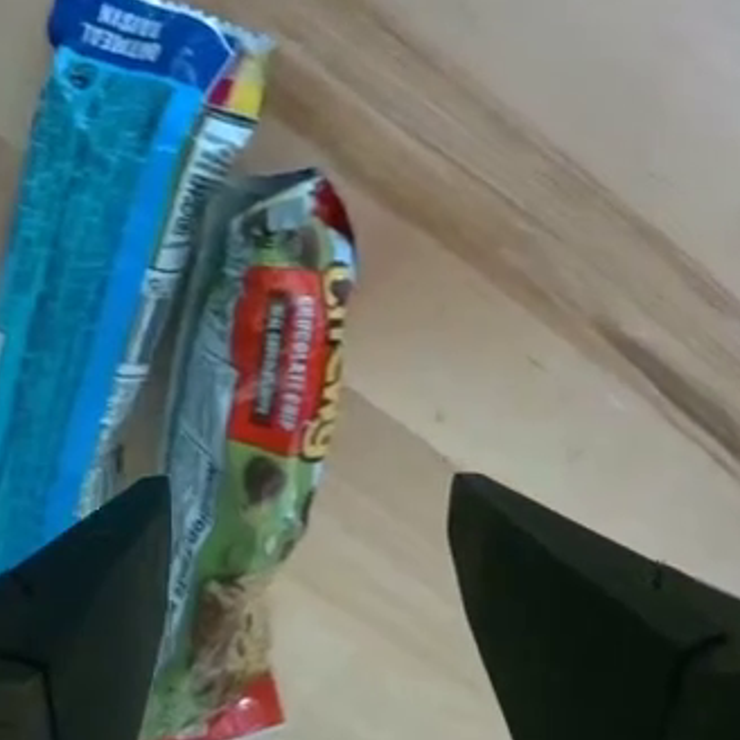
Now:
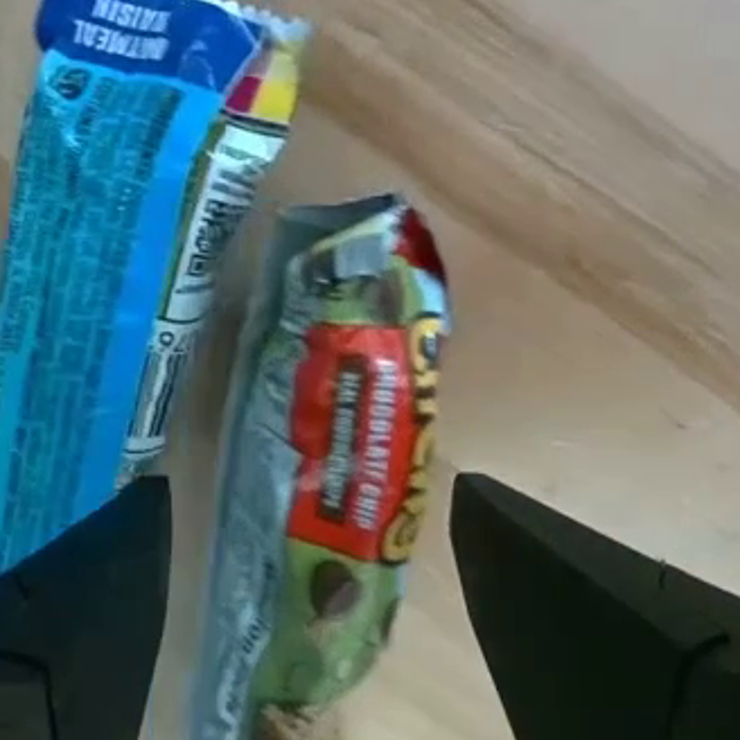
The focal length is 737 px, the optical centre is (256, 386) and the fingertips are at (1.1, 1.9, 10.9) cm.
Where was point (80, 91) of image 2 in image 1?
[88, 82]
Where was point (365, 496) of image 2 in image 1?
[288, 403]
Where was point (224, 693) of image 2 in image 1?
[173, 581]
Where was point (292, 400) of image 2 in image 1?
[231, 328]
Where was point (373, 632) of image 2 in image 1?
[294, 515]
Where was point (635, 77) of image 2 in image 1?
[502, 87]
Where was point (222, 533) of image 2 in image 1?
[171, 448]
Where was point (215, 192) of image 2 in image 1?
[197, 169]
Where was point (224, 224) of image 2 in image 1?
[203, 194]
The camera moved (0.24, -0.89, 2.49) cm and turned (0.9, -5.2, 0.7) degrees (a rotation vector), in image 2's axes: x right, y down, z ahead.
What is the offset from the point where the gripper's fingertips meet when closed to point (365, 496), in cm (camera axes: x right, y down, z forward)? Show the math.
Same point in image 1: (288, 403)
Lens distortion: small
Corrected for the turn = (288, 403) rotated by (-0.9, 5.2, -0.7) degrees = (356, 414)
Disparity in y = 414 - 496 = -82 px
Pixels from centre = 414 - 386 = 28 px
Depth = (focal length × move down - pixels from centre × move ahead) / disparity = (737 × (-0.89) - 28 × 2.49) / (-82) = (-655.93 - 69.72) / (-82) = -725.65 / (-82) = 8.8 cm
Right of the camera = (x - centre x) × depth / focal length = (365 - 256) × 8.8 / 737 = 1.3 cm
Down from the camera = (y - centre y) × depth / focal length = (496 - 386) × 8.8 / 737 = 1.3 cm
Offset = (right, down, depth) - fingertips = (1.3, 1.3, 8.8) - (1.1, 1.9, 10.9) = (0.2, -0.6, -2.1) cm
Is that point where the fingertips would close? maybe
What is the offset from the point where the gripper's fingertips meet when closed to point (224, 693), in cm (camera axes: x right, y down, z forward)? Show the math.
Same point in image 1: (173, 581)
Lens distortion: small
Corrected for the turn = (173, 581) rotated by (-0.9, 5.2, -0.7) degrees = (242, 593)
Disparity in y = 593 - 693 = -100 px
Pixels from centre = 593 - 386 = 207 px
Depth = (focal length × move down - pixels from centre × move ahead) / disparity = (737 × (-0.89) - 207 × 2.49) / (-100) = (-655.93 - 515.43) / (-100) = -1171.36 / (-100) = 11.7 cm
Right of the camera = (x - centre x) × depth / focal length = (224 - 256) × 11.7 / 737 = -0.5 cm
Down from the camera = (y - centre y) × depth / focal length = (693 - 386) × 11.7 / 737 = 4.9 cm
Offset = (right, down, depth) - fingertips = (-0.5, 4.9, 11.7) - (1.1, 1.9, 10.9) = (-1.6, 3.0, 0.8) cm
Is that point where the fingertips would close? no
